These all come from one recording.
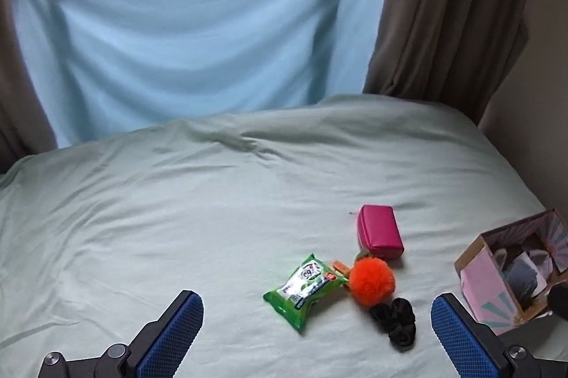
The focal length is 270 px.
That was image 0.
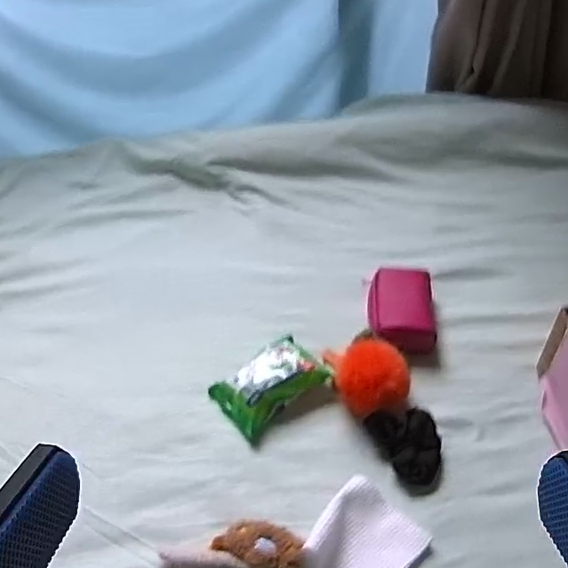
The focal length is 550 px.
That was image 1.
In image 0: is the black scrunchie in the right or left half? right
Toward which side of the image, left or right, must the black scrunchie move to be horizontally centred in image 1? left
